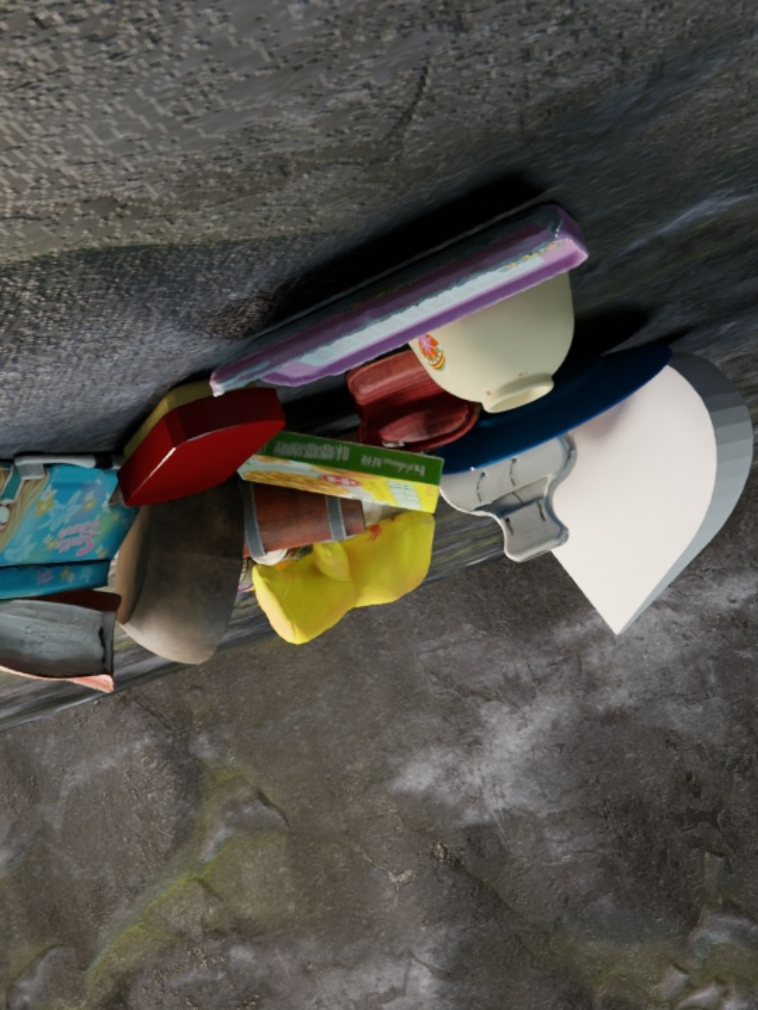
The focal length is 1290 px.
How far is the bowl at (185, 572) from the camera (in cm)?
107.4
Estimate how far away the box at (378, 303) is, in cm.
75.7
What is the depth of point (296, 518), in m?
1.107
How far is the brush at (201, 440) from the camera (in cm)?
90.2
